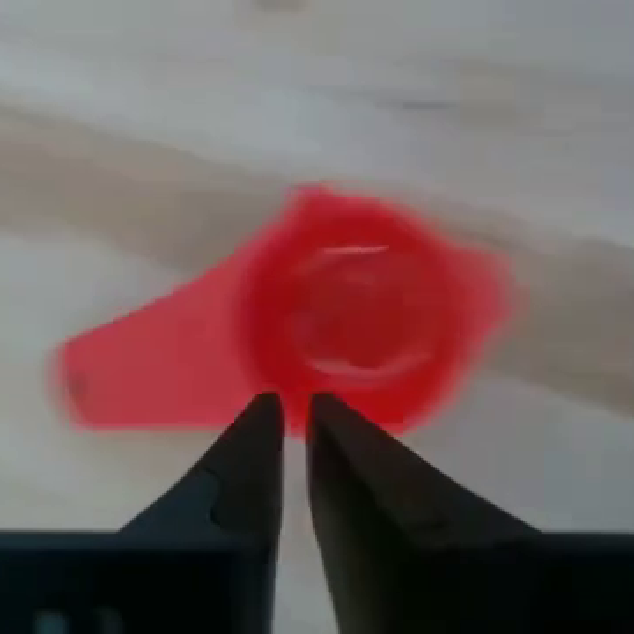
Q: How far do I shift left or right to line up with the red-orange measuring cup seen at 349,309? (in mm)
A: Right 20 millimetres.
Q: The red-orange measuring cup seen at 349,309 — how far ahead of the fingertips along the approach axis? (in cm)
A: 6.0 centimetres.
